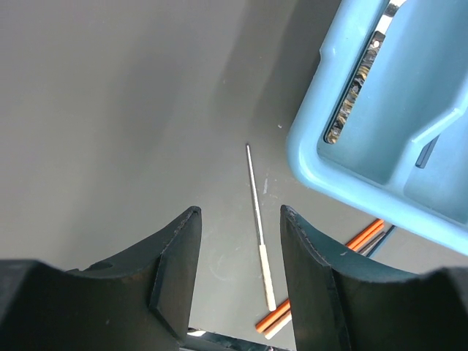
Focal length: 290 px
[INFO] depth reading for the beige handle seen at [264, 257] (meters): 0.301
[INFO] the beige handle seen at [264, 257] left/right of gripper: right
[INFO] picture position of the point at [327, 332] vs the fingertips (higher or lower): lower
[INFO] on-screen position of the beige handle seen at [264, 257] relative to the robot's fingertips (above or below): below
